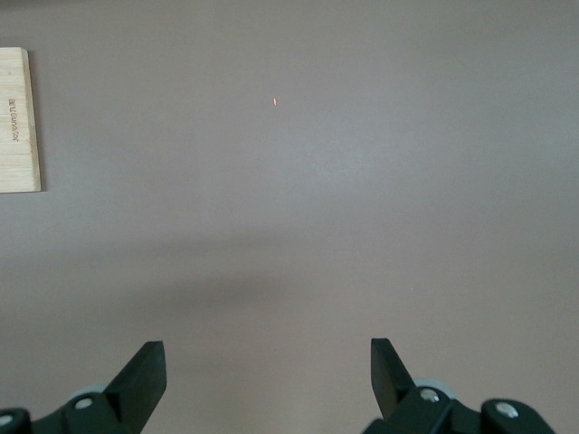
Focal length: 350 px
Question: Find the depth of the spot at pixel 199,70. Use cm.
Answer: about 59.3 cm

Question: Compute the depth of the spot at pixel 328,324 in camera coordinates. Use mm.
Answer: about 633 mm

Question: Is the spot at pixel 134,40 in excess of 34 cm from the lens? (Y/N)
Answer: Y

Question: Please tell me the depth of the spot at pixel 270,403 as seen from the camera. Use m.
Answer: about 0.644 m

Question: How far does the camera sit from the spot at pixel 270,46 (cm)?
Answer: about 59.1 cm

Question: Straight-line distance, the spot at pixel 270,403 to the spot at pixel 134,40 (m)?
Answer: about 0.686 m

